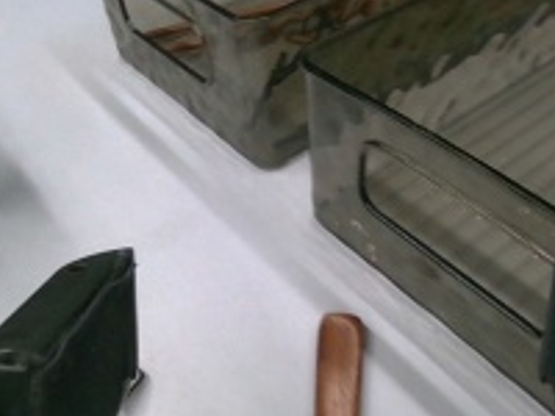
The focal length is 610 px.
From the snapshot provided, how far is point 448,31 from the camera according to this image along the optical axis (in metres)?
0.26

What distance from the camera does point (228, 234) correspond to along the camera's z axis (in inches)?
10.25

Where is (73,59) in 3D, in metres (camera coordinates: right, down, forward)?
(-0.125, -0.091, 0.376)

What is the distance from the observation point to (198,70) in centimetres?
29.6

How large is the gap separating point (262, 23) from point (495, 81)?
137 millimetres

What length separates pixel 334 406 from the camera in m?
0.19

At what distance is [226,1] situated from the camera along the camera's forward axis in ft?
1.32

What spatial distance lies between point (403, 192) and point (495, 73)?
0.12m

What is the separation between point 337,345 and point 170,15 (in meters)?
0.18

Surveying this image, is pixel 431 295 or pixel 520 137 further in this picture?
pixel 520 137

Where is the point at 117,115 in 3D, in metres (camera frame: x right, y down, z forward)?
(-0.086, -0.050, 0.330)

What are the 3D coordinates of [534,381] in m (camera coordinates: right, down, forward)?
(0.082, 0.056, 0.189)

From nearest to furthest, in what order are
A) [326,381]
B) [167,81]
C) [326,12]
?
[326,381]
[326,12]
[167,81]

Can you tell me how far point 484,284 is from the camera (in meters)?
0.20

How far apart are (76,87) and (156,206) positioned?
12.0cm

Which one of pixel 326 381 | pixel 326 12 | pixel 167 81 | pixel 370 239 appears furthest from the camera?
pixel 167 81

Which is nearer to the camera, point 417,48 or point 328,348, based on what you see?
point 328,348

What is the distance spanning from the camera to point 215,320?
22.9 centimetres

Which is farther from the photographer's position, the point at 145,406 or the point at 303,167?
the point at 303,167

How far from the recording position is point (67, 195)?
28.7cm

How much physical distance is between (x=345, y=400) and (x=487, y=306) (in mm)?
55

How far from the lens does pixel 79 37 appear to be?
1.291 ft

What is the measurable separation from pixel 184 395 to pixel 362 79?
0.449 ft
